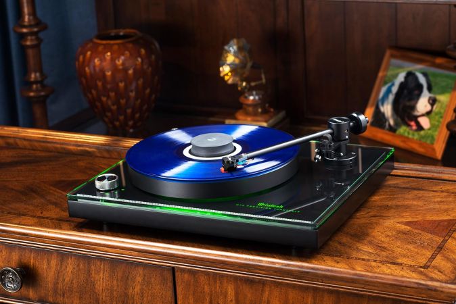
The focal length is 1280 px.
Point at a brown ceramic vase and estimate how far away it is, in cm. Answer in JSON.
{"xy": [120, 78], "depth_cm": 316.5}
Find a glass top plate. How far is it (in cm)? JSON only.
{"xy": [256, 207], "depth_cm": 209.7}
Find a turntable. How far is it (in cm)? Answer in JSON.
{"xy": [240, 182], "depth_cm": 213.0}
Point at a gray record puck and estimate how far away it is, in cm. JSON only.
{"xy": [212, 144], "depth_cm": 222.7}
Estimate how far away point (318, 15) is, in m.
3.186
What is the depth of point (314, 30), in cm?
320.6
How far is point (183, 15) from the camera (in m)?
3.367
